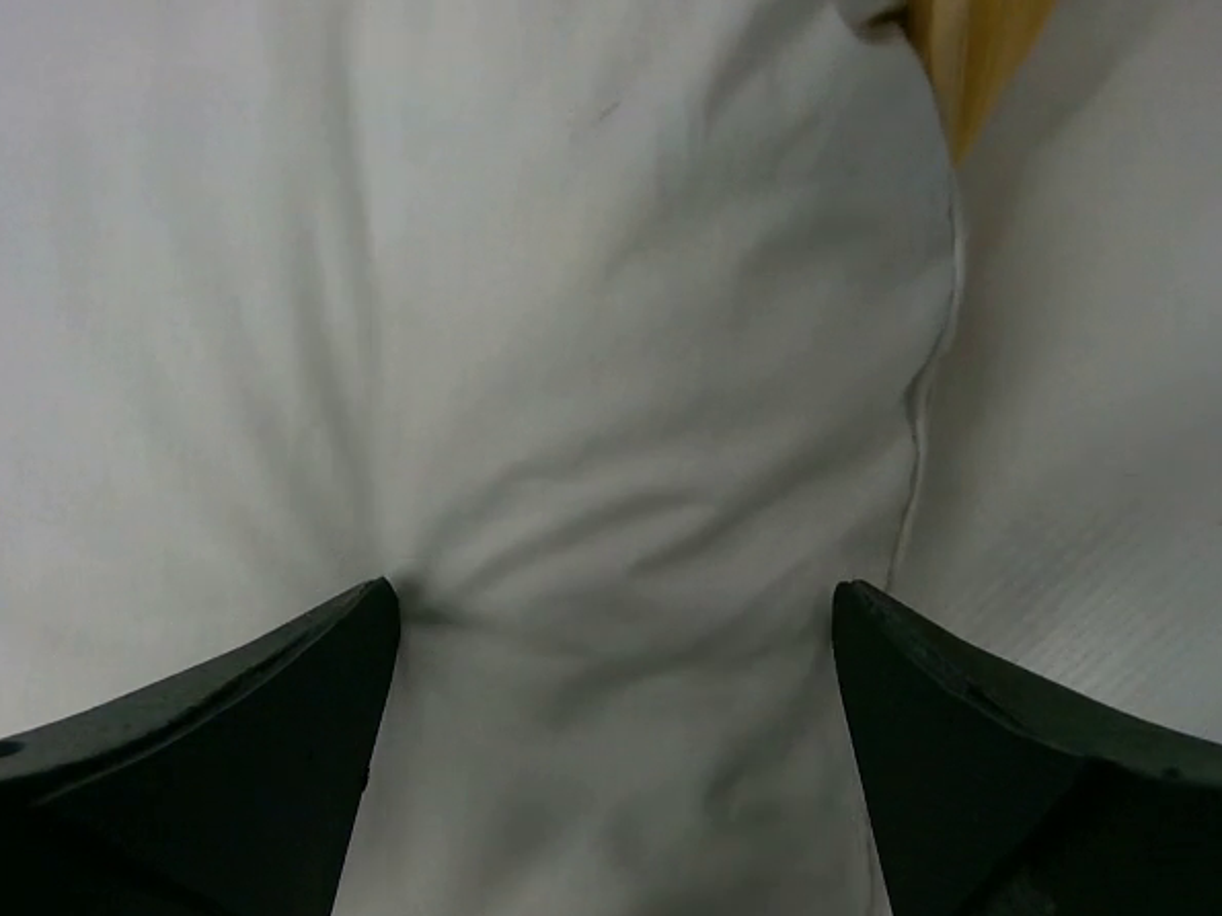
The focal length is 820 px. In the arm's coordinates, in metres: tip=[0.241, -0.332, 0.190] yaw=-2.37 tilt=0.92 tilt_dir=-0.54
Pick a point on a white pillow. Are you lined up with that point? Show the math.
White pillow: at (313, 360)
Spot straight below the gripper: (627, 592)
Error right in the image ≈ -0.061 m
Error up in the image ≈ 0.044 m
Image right, in the arm's axes = (cos(yaw), sin(yaw)) = (cos(-2.37), sin(-2.37)) = (-0.717, -0.697)
Image up, in the arm's axes = (-sin(yaw), cos(yaw)) = (0.697, -0.717)
Move = error right × image right + error up × image up = -0.061 × (-0.717, -0.697) + 0.044 × (0.697, -0.717) = (0.074, 0.011) m
Target = tip + move = (0.241, -0.332) + (0.074, 0.011) = (0.315, -0.321) m
Length of the move = √(0.074² + 0.011²) = 0.075 m
Lined up (within 0.02 m)? 0.075 ≥ 0.02, so no
